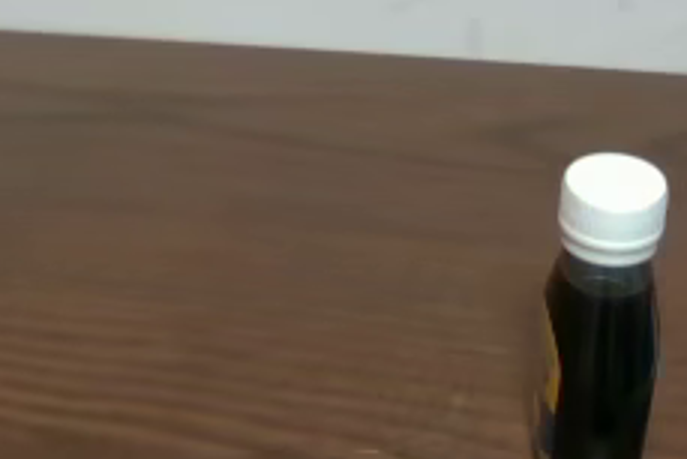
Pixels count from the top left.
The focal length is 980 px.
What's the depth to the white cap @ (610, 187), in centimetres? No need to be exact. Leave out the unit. 27
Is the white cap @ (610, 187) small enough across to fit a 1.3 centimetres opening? No.
